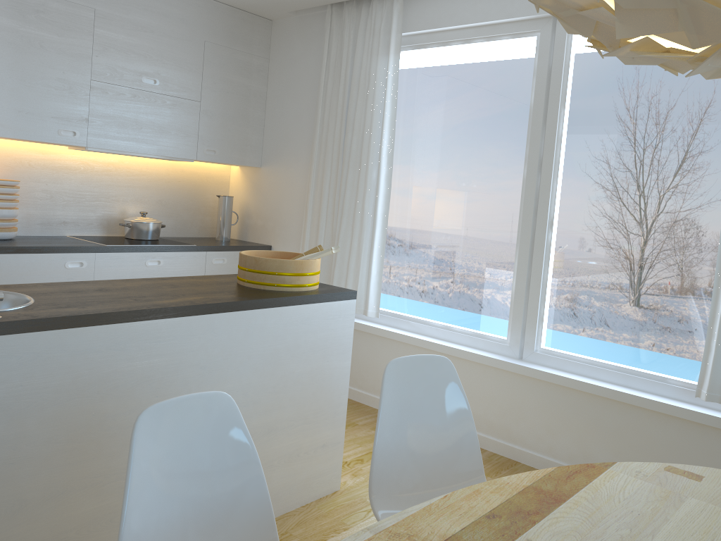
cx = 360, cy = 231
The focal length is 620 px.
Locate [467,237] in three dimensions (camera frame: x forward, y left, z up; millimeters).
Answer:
(3805, -651, -36)

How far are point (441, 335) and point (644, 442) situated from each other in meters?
1.28

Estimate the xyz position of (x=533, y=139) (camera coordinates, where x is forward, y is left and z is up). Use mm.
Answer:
(3495, -970, 516)

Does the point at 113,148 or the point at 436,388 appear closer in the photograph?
the point at 436,388

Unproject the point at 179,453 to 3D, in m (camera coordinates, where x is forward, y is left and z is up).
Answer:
(1.40, 0.41, -0.50)

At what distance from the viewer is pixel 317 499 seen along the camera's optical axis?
2.84 metres

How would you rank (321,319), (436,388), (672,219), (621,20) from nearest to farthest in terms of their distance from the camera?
(621,20)
(436,388)
(321,319)
(672,219)

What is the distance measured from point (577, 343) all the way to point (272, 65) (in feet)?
10.0

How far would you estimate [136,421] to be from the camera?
1327mm

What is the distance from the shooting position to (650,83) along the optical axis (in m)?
3.12

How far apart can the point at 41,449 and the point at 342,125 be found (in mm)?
2885

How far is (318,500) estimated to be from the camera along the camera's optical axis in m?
2.83

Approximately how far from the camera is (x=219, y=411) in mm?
1483

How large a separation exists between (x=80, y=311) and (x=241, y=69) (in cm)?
311

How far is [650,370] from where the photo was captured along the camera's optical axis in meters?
3.10

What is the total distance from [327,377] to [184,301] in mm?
821

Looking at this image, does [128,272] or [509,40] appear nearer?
[509,40]

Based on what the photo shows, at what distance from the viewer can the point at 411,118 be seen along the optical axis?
4.10 metres

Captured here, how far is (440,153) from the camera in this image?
395cm

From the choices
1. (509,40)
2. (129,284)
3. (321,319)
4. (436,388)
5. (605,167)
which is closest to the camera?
(436,388)

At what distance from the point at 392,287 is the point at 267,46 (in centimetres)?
216

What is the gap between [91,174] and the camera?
4326 mm

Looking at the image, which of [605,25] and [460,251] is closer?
[605,25]
